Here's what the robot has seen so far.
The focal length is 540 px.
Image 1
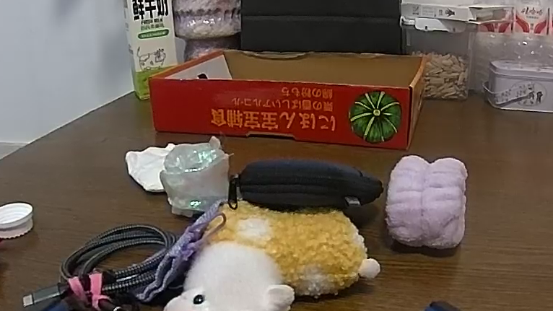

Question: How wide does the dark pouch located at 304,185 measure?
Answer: 3.1 cm.

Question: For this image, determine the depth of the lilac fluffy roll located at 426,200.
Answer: 35.6 cm.

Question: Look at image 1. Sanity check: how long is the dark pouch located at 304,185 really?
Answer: 10.3 cm.

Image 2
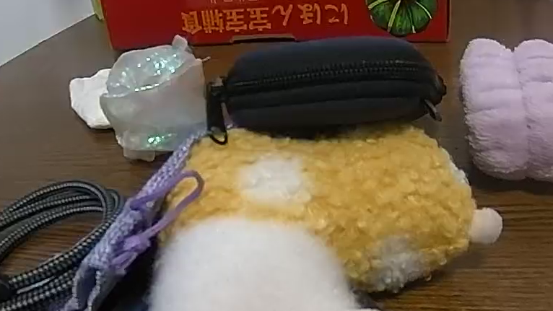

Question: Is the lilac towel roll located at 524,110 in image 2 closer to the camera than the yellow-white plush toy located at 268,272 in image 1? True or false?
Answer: True.

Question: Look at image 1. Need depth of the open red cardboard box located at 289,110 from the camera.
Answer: 60.7 cm.

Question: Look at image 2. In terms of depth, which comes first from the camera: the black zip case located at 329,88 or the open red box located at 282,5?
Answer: The black zip case.

